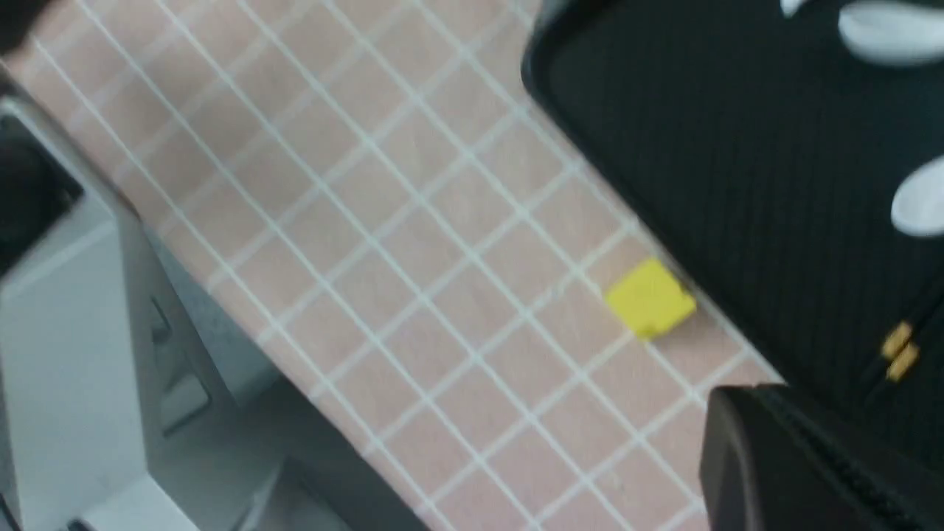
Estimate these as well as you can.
will need to grip the yellow cube, how wide is it
A: 2.0cm
B: 3.6cm
B

Okay, the grey stand versus the yellow cube: which one's closer to the camera?
A: the grey stand
B: the yellow cube
B

How distant is the grey stand at pixel column 66, row 310 from the yellow cube at pixel column 649, row 299?
A: 24.0cm
B: 15.0cm
C: 38.3cm
C

